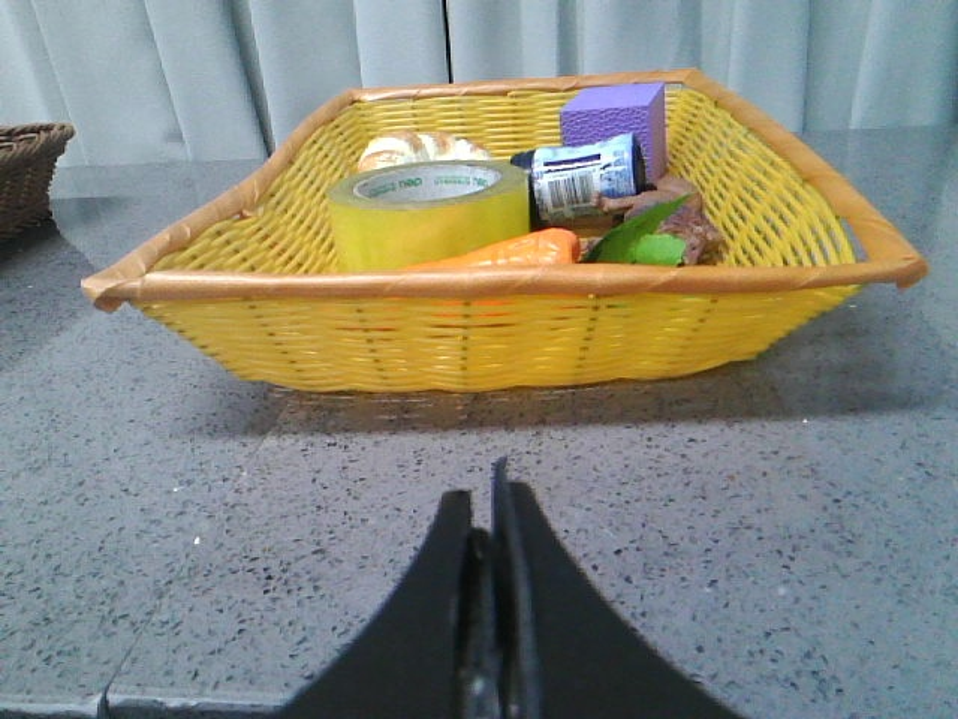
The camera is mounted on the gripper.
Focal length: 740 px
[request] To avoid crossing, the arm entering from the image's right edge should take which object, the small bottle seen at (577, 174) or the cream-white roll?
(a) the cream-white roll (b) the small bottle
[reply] (b)
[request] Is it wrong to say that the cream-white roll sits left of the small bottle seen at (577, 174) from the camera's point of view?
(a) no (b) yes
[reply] (a)
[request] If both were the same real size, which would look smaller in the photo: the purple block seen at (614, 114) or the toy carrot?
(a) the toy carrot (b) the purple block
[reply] (b)
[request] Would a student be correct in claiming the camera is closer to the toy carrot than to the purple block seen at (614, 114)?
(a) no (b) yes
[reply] (b)
